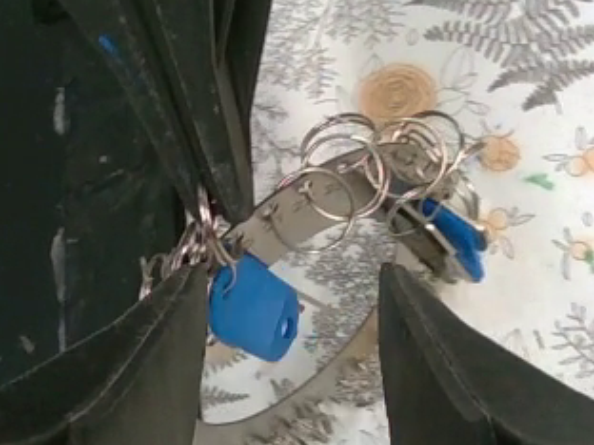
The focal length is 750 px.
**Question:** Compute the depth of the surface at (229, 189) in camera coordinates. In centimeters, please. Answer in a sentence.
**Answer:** In this image, the depth of the surface at (229, 189) is roughly 17.3 cm.

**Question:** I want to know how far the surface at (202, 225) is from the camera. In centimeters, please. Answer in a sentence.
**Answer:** Along the camera's viewing axis, the surface at (202, 225) is 17.9 cm out.

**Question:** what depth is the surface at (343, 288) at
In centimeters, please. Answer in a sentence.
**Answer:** The depth of the surface at (343, 288) is 34.4 cm.

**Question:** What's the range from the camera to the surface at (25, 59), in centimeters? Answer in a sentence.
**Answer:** The surface at (25, 59) lies at roughly 44.2 cm from the camera.

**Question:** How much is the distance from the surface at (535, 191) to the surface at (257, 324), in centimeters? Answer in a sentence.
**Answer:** The direct distance between the surface at (535, 191) and the surface at (257, 324) works out to 18.9 cm.

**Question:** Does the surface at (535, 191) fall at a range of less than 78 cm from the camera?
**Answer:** Yes

